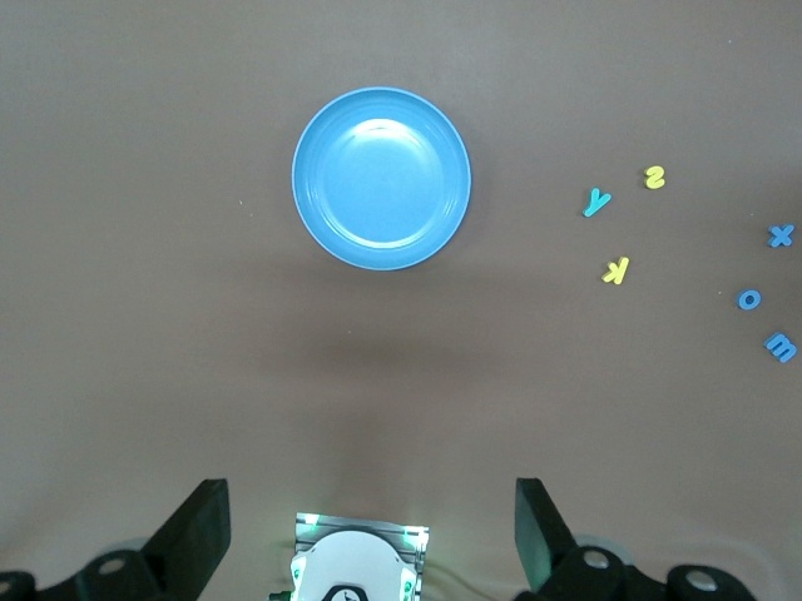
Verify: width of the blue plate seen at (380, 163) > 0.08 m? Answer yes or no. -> yes
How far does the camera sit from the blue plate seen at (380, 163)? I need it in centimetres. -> ~54.3 cm
